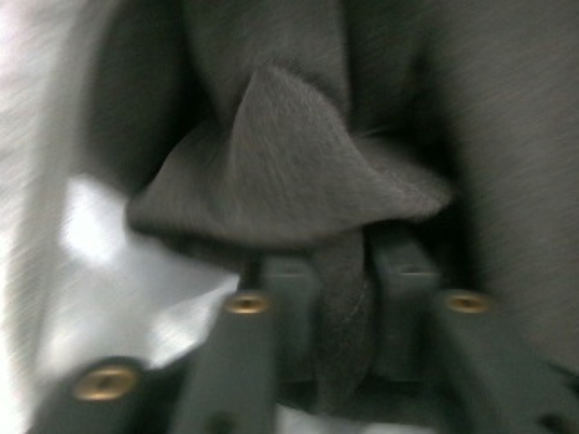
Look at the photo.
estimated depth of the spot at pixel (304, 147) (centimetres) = 8.3
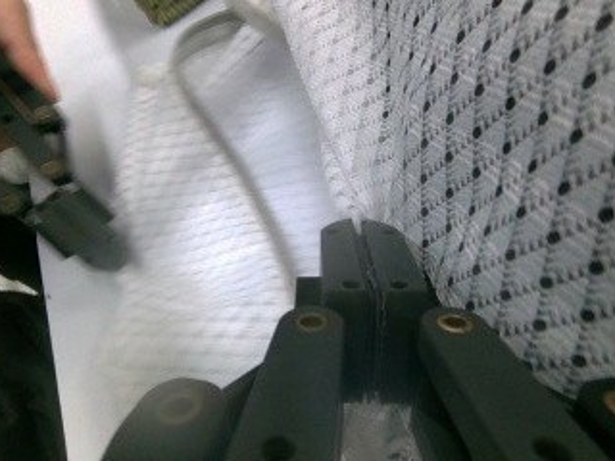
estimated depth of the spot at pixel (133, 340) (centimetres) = 17.4
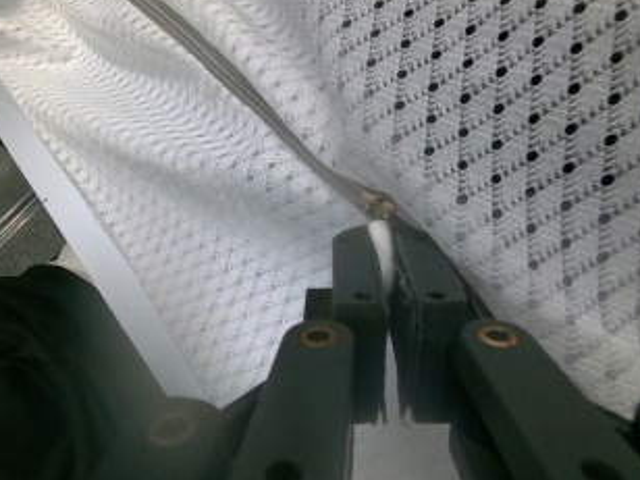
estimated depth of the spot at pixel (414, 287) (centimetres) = 8.2
